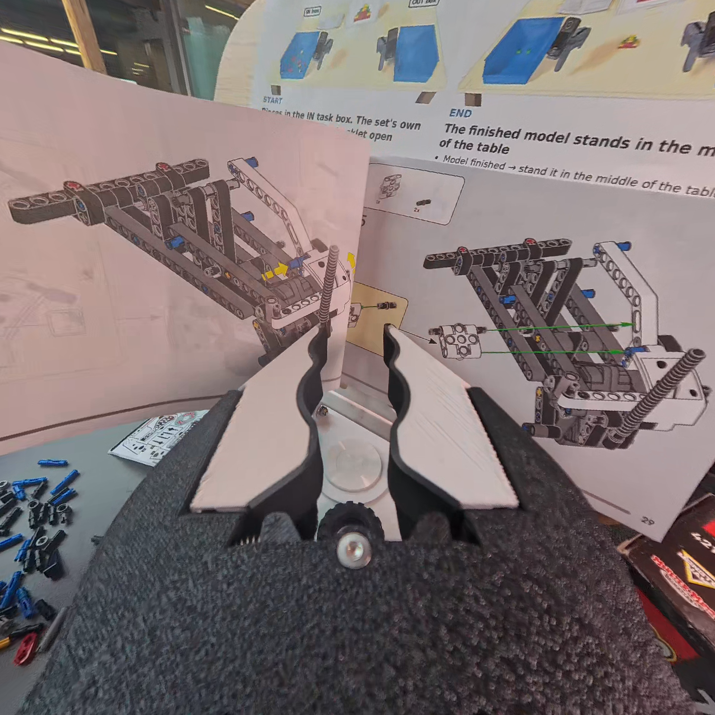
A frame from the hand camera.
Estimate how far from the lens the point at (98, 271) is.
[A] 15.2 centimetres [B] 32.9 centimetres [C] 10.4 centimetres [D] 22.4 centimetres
C
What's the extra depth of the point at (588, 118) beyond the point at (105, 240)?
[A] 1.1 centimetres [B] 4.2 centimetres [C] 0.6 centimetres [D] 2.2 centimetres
D
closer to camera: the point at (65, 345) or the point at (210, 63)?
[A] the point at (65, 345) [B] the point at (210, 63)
A
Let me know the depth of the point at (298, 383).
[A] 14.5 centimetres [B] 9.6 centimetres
B
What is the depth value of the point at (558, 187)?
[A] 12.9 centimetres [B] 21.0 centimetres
A
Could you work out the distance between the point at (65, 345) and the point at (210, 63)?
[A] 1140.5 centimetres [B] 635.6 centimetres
B
